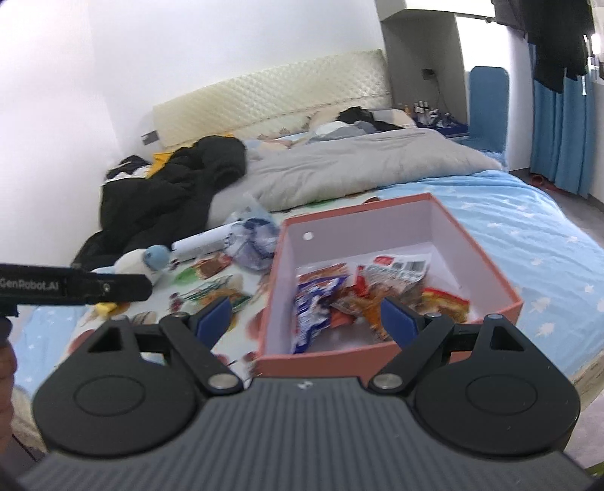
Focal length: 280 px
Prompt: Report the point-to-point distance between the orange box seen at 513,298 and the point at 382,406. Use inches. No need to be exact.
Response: 12

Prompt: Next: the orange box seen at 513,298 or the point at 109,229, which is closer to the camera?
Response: orange box seen at 513,298

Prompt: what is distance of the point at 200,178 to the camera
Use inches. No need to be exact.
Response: 36

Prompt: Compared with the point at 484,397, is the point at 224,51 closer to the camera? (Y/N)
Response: N.

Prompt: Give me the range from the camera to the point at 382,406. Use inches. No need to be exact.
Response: 2

